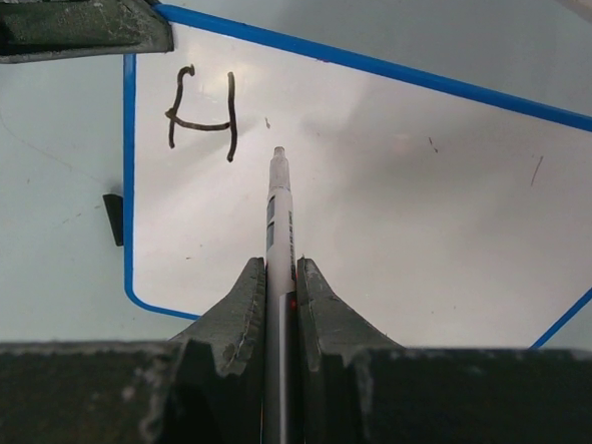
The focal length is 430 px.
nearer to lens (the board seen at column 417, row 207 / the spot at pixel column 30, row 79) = The board seen at column 417, row 207.
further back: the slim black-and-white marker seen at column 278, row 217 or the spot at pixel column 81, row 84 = The spot at pixel column 81, row 84.
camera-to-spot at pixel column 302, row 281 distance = 12.0cm.
